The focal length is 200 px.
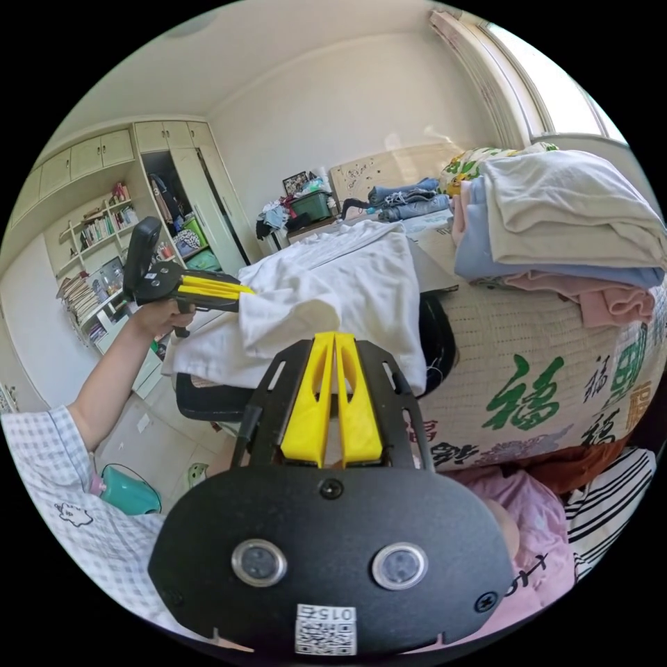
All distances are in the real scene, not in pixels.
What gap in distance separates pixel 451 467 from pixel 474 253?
1.350 ft

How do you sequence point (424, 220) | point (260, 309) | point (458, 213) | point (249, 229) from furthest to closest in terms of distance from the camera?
point (249, 229)
point (424, 220)
point (458, 213)
point (260, 309)

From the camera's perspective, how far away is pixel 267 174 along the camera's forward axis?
236.7cm

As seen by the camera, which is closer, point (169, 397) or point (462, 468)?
point (462, 468)

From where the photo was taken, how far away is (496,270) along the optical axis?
17.1 cm

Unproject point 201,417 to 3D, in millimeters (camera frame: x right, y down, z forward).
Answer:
(-214, 133, 268)

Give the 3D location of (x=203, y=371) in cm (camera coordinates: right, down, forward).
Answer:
(-21.1, 5.6, 28.2)

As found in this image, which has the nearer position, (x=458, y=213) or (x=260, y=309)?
(x=260, y=309)

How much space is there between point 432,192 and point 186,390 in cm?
111.5

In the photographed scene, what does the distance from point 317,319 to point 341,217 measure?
210.3cm

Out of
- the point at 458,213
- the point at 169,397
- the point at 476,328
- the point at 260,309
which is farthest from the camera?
the point at 169,397

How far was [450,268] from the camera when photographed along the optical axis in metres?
0.267

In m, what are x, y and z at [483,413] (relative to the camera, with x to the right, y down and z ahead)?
(0.210, 0.103, 0.207)

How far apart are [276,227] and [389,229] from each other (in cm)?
238.1

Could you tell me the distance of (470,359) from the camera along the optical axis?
200 millimetres

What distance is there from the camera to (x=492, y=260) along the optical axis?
16.0cm

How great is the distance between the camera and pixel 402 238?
0.380 metres

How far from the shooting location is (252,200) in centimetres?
264.8

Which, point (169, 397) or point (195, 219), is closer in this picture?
point (169, 397)

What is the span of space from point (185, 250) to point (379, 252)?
2.853 m

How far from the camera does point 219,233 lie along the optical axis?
2.451m

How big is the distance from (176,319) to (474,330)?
0.442 m

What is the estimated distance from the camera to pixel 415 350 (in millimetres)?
169
